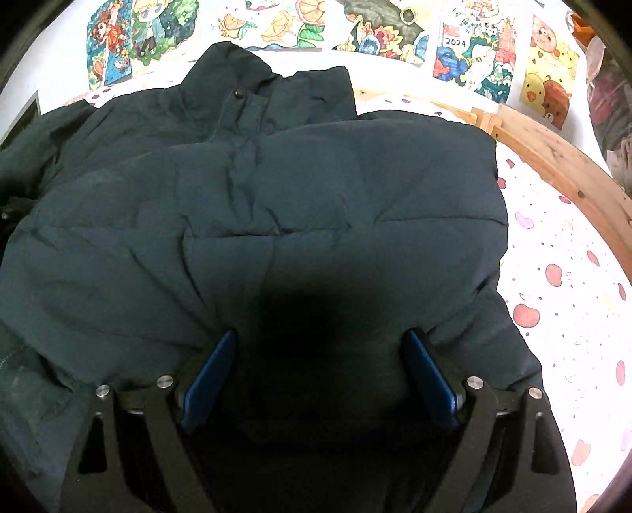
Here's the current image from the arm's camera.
whats closer to the camera the point at 517,227 or the point at 388,255
Answer:
The point at 388,255.
From this vantage point, how far off is the point at 483,257?
Answer:
106mm.
How far from the point at 388,255 is the point at 287,111?
Answer:
213mm.
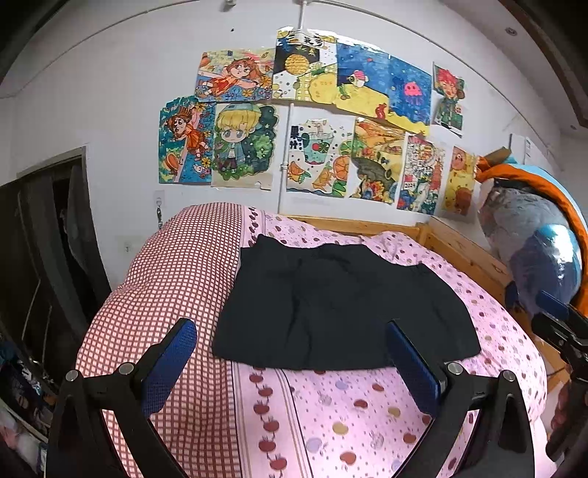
whats closer to the camera the point at 423,304 or the point at 247,191
Answer:
The point at 423,304.
From this vantage point, how far off is the point at 332,434?
Answer:
206mm.
How far from the point at 210,260 is the point at 332,434?
Answer:
359mm.
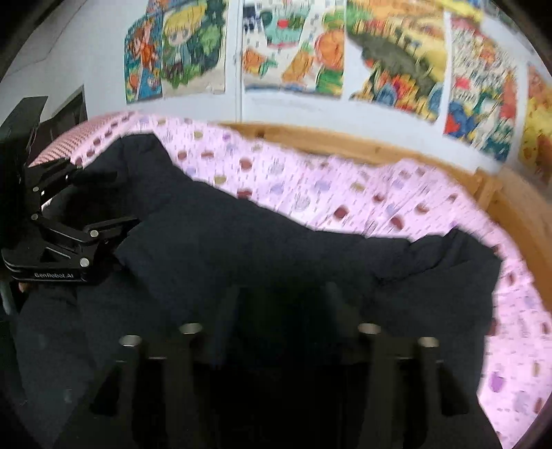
whats closer to the camera the point at 360,148 or the point at 257,139
Answer:
The point at 360,148.
From this vantage point, how far off is the point at 363,95?
Answer:
397mm.
How far from the point at 257,139 is the point at 224,82?
Answer:
210mm.
